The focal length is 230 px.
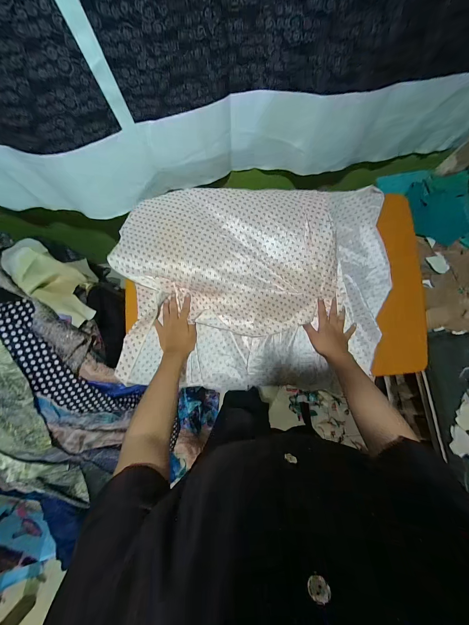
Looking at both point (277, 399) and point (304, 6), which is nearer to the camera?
point (304, 6)

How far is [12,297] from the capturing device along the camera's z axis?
2.013 feet

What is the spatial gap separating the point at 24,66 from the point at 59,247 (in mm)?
614

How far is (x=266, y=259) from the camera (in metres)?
0.579

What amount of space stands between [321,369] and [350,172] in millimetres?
689

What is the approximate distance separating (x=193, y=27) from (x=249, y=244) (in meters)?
0.370

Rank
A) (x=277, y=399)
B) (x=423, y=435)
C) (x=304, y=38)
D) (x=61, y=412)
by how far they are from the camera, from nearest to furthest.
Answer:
(x=304, y=38) < (x=61, y=412) < (x=423, y=435) < (x=277, y=399)

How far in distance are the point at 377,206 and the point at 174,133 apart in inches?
21.23

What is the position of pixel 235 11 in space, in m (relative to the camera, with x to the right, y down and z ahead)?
(0.002, -0.484, 0.378)

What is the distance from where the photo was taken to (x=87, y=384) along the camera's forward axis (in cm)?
67.5

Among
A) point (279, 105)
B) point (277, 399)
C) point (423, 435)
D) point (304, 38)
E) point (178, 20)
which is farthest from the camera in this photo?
point (277, 399)

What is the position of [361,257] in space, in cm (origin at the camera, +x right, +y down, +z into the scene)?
(32.7, -14.1, 60.3)

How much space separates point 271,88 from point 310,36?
103 mm

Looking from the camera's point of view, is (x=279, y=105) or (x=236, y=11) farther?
(x=279, y=105)

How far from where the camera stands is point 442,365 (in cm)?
67.8

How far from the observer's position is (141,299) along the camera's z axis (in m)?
0.544

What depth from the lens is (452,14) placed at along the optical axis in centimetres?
40.5

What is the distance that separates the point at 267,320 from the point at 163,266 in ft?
0.886

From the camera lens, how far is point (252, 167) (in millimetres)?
715

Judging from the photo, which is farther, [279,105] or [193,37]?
[279,105]

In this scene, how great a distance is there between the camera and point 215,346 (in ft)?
1.905

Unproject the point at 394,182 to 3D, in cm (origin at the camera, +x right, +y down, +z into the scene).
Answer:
(49.9, -40.6, 73.4)

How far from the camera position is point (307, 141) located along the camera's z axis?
612 millimetres
